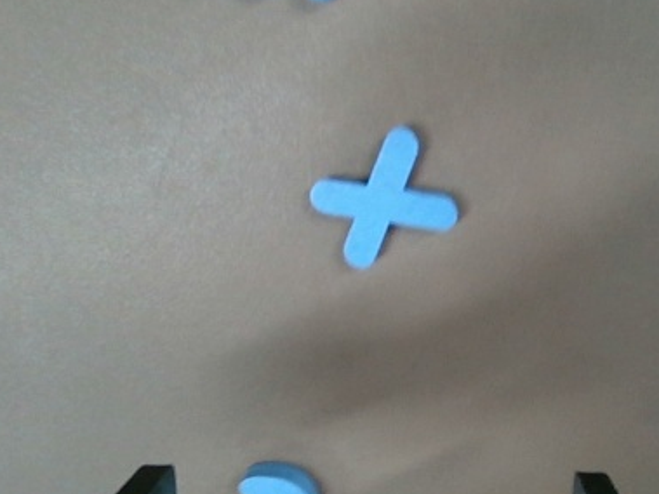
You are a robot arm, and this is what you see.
Seen from the camera, point 338,37 lies at a depth of 17 cm.
Along the camera's viewing axis, point 381,376 is 19 cm out.
Taking depth into account, point 381,376 and point 552,105 are 9 cm apart.
Comparing point 435,451 and point 552,105, the smaller distance from the camera belongs to point 552,105.
